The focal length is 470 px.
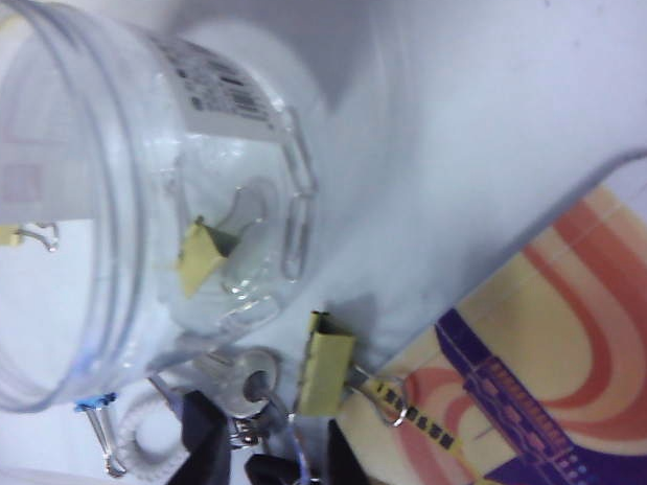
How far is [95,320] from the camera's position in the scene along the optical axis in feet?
0.30

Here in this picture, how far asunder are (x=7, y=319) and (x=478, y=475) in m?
0.25

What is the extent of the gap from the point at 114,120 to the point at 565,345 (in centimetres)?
10.5

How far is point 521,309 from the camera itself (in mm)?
110

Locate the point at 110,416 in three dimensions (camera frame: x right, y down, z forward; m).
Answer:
(-0.095, 0.077, 0.213)

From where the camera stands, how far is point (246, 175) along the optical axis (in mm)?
154

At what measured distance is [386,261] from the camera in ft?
0.43

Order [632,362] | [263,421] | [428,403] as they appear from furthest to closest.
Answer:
[263,421] → [428,403] → [632,362]

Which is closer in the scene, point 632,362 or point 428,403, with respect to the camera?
point 632,362

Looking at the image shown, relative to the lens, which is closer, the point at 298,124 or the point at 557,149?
the point at 557,149

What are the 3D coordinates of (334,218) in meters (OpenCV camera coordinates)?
(0.003, -0.007, 0.139)

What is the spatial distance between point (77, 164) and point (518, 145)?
0.508 feet

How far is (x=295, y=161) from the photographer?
0.14 metres

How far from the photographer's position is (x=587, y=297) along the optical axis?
102mm

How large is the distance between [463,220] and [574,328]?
0.04 m

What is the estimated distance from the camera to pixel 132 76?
0.10 meters

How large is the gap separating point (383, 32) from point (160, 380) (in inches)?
5.81

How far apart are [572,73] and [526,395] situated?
7.3 centimetres

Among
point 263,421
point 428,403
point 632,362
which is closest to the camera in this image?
point 632,362

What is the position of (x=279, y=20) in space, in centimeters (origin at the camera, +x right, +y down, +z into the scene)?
(-1.3, -6.7, 14.3)

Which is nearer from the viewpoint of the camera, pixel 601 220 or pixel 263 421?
pixel 601 220

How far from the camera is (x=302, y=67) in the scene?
0.14 m

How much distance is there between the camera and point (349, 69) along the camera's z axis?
0.433 feet
